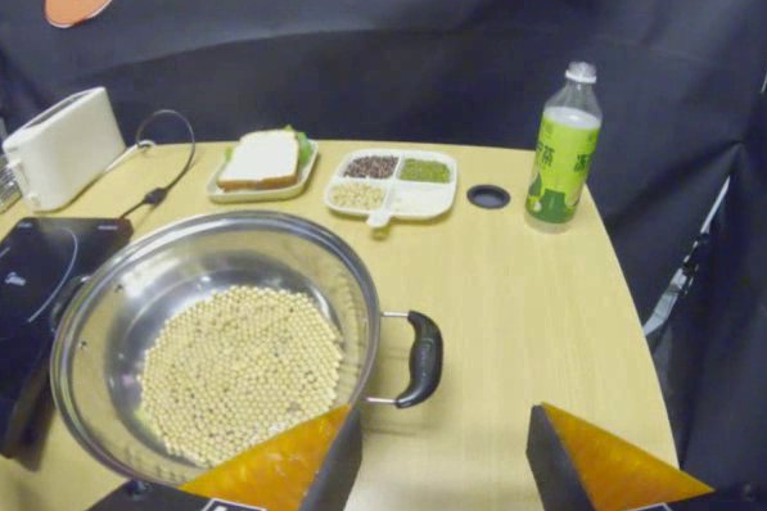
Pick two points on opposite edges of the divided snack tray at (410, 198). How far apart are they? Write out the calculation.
True size ~ 16.7 cm
Edge pixels: (325, 188), (456, 188)
Size in the image = 456 - 325 = 131 px
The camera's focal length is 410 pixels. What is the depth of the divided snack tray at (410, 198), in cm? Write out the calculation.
Depth = focal length * true size / size in the image = 410 * 16.7 / 131 = 52.3 cm
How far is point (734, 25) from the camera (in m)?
0.503
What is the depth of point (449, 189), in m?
0.510
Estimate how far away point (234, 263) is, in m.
0.357
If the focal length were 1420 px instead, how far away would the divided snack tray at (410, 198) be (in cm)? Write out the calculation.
Depth = focal length * true size / size in the image = 1420 * 16.7 / 131 = 181.0 cm
